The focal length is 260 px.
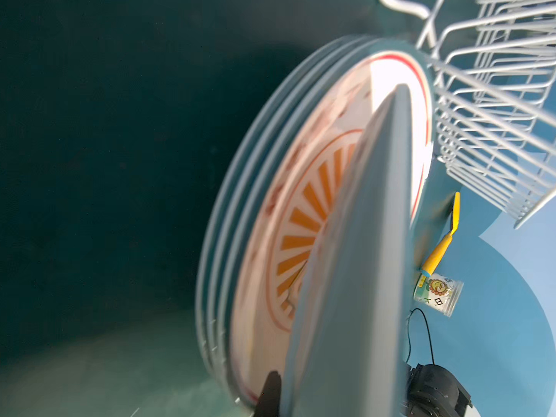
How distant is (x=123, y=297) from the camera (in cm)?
9.3

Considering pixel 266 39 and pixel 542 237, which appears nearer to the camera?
pixel 266 39

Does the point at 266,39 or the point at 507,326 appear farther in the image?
the point at 507,326

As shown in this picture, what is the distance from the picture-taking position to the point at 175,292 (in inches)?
4.22

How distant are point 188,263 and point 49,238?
0.145 feet

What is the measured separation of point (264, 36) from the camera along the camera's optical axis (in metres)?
0.101

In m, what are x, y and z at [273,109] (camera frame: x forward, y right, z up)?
(0.083, -0.001, 0.028)

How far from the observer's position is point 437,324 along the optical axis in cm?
66.2

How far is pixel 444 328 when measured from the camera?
0.648 meters

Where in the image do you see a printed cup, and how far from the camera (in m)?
(439, 293), 0.555 m

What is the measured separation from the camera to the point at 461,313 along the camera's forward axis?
2.071 feet

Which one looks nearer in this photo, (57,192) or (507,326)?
(57,192)

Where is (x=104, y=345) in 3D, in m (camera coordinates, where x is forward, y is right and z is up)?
(0.093, -0.062, -0.046)

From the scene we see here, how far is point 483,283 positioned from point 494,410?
11.48 inches

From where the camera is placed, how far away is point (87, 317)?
0.283 feet

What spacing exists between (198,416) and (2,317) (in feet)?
0.374

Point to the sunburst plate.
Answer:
(303,225)

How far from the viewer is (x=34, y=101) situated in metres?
0.066

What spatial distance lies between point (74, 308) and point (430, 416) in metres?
0.466
